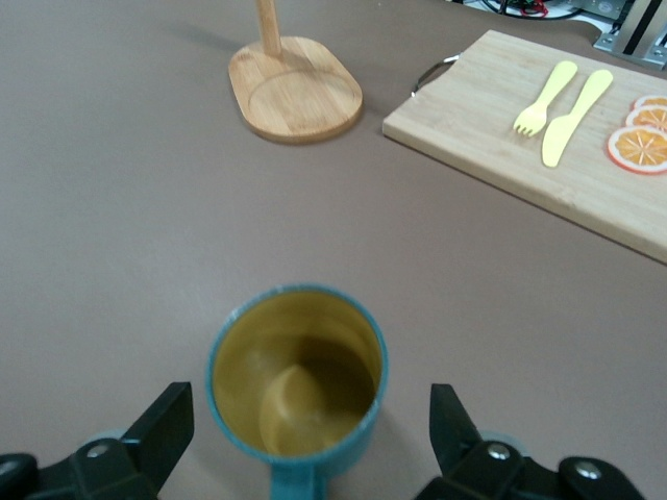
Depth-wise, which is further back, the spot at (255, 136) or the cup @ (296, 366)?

spot at (255, 136)

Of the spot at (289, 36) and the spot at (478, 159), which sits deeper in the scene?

spot at (289, 36)

